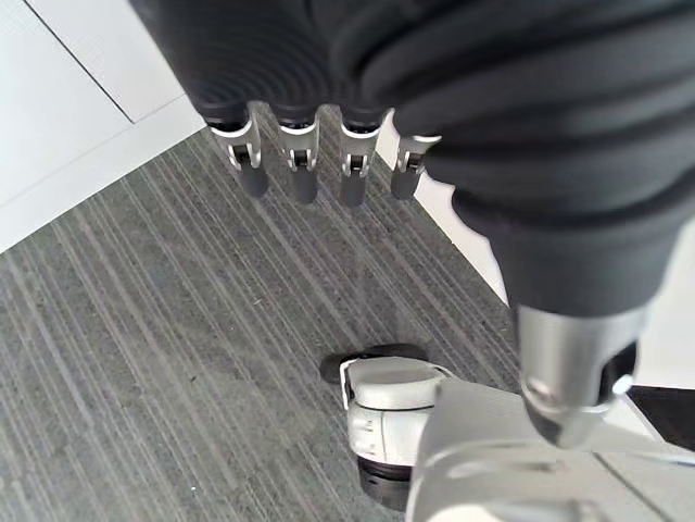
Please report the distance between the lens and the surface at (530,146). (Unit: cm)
approx. 5.0 centimeters
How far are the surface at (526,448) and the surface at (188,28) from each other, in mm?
approx. 150 millimeters
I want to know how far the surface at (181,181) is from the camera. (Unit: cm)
approx. 71.5 centimeters
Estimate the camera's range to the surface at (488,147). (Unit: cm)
approx. 5.4 centimeters
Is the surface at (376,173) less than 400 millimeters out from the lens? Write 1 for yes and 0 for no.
0
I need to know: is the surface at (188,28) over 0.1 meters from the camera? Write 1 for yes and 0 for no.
0
